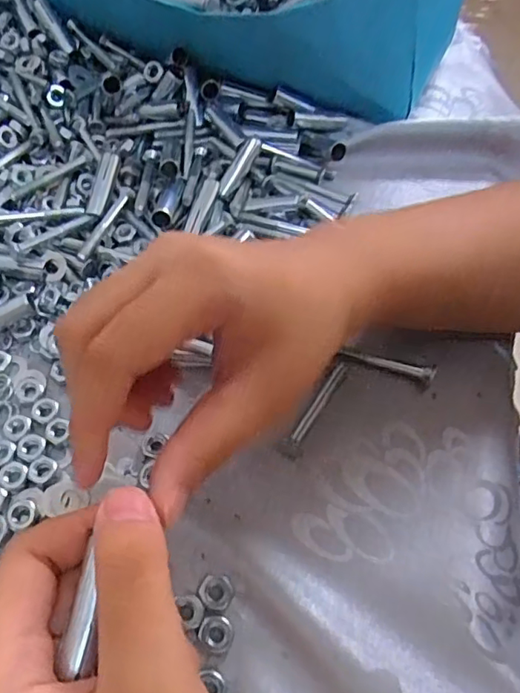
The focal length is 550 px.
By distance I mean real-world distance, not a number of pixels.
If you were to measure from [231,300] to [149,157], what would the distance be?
0.218 metres

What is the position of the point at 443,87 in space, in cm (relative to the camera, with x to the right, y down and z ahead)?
(12.3, -18.1, 43.2)

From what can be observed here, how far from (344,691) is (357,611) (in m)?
0.029

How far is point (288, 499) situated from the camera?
0.810 ft

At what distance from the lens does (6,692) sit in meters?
0.121

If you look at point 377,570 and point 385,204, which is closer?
point 377,570

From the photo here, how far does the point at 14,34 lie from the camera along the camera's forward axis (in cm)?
35.2

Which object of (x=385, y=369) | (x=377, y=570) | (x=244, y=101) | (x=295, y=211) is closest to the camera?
(x=377, y=570)

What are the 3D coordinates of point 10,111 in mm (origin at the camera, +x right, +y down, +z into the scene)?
(-155, -144, 325)

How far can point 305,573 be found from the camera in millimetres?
231

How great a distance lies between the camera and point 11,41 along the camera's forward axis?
0.350 metres

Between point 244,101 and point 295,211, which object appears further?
point 244,101

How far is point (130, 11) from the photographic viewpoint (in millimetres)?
342

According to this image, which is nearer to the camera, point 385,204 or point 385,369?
point 385,369

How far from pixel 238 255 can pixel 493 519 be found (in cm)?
16.9

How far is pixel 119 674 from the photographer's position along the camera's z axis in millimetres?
120

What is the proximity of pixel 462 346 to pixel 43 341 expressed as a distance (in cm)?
21.6

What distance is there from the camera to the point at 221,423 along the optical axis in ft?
0.573

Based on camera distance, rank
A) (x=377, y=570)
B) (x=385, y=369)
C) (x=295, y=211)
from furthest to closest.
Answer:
(x=295, y=211), (x=385, y=369), (x=377, y=570)

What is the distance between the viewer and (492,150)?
1.249 feet

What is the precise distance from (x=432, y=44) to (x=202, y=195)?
0.681 feet

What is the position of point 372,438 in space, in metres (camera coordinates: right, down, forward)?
(0.048, 0.044, 0.268)

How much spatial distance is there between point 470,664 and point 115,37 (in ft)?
1.327
